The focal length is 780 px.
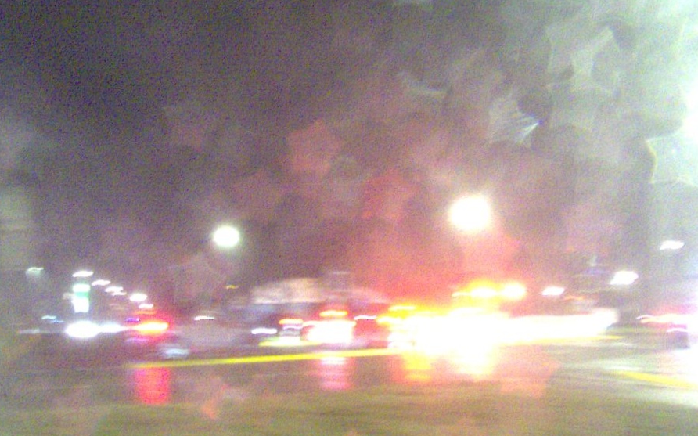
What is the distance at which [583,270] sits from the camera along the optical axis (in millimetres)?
54157

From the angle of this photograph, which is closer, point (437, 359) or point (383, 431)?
point (383, 431)

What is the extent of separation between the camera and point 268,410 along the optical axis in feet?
32.8

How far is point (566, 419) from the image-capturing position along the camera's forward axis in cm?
865

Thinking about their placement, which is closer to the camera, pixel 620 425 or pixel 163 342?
pixel 620 425

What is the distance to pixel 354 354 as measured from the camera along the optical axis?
24313mm

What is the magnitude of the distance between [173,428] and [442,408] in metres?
3.42

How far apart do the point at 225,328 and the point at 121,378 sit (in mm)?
6868

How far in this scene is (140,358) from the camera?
19.9 m

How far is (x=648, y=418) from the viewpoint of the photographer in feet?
28.5

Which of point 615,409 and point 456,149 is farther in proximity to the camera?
point 456,149

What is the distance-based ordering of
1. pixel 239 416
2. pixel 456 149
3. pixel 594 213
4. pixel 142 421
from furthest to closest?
pixel 594 213
pixel 456 149
pixel 239 416
pixel 142 421

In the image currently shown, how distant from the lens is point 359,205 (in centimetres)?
7982

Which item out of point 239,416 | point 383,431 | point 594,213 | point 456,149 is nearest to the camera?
point 383,431

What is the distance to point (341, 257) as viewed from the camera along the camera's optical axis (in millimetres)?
79063

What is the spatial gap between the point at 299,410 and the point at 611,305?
112 ft

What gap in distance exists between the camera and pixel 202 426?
27.8 feet

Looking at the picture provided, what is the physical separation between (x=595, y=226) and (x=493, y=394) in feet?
119

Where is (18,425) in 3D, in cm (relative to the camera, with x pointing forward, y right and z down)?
(843, -380, 230)

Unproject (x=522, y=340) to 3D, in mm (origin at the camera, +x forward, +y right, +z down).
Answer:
(35834, 7695, 5418)

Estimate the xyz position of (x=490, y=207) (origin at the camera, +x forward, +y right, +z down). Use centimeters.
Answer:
(1390, 238, -15)

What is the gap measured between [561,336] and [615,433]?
29865 mm

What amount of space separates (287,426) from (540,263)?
39532 mm
